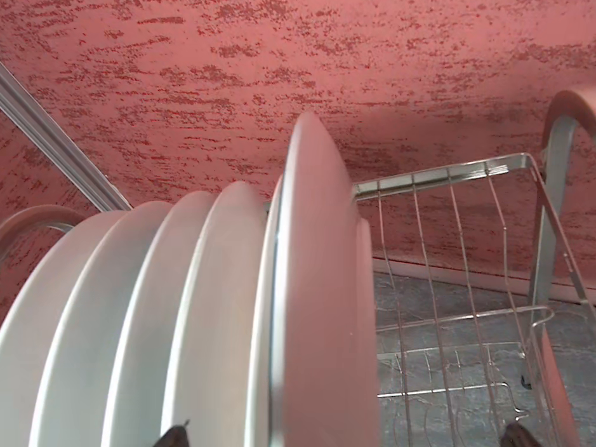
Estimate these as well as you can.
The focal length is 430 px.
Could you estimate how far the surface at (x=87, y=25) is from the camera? 51.7 cm or so.
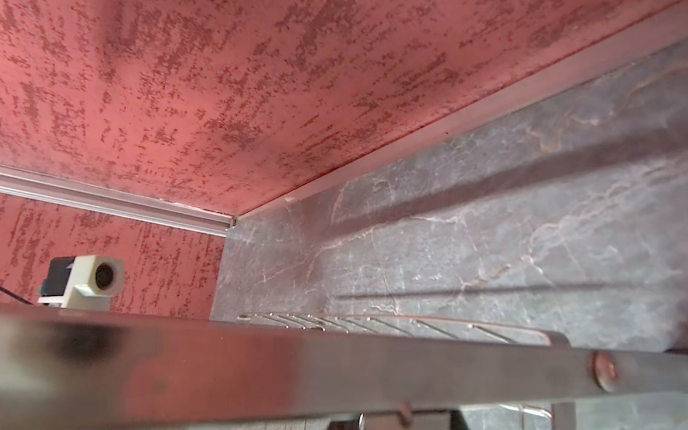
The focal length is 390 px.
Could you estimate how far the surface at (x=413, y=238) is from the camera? 31.3 cm or so.
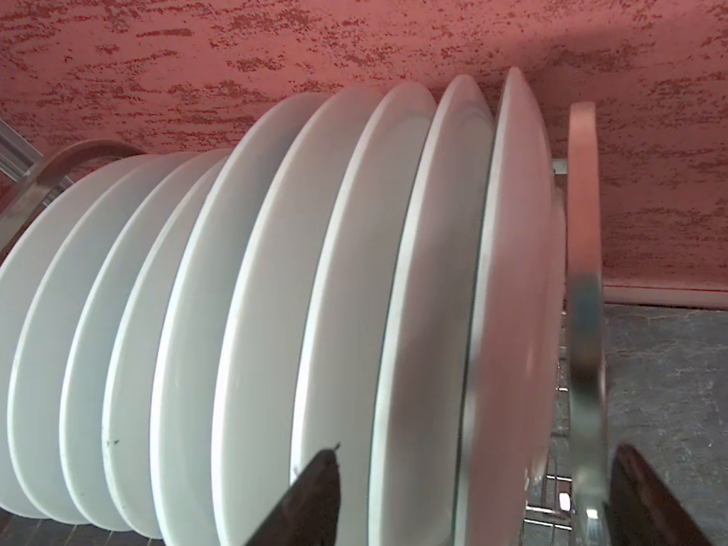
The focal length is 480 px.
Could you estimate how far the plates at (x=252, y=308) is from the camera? 13.3 cm or so.
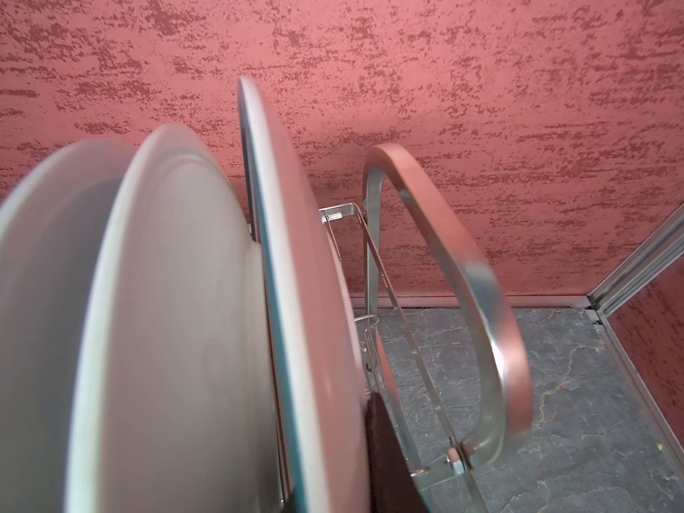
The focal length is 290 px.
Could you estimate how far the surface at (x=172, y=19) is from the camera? 25.3 cm or so.
